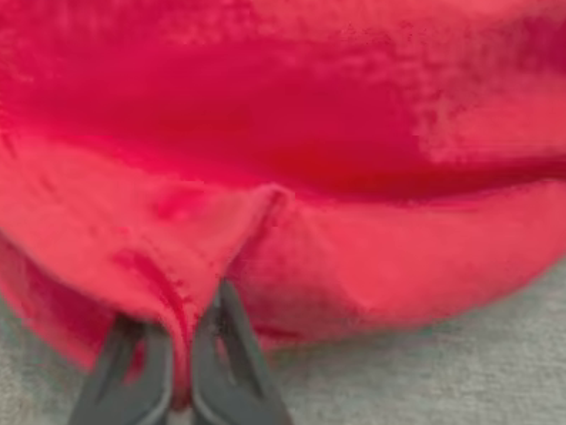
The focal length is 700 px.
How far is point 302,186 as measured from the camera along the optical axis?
17.7 cm

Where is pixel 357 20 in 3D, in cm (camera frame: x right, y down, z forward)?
(1.6, -4.2, 16.1)

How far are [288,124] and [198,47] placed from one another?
28mm

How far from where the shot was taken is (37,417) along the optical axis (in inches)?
4.87

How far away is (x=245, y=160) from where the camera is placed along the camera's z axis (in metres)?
0.17

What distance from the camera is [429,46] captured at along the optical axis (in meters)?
0.16

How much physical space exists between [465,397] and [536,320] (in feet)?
0.10

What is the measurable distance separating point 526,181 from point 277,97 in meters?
0.07

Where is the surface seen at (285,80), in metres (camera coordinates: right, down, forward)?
(0.000, -0.030, 0.164)

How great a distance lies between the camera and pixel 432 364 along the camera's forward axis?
0.16 metres

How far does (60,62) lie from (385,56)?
0.248ft

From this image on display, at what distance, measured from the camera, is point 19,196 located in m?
0.14

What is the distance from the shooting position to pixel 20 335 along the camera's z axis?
0.439ft

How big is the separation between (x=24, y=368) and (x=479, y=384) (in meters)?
0.10

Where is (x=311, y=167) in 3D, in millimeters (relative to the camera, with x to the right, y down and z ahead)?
(7, -11, 175)

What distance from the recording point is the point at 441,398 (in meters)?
0.15

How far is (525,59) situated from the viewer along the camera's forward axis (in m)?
0.18
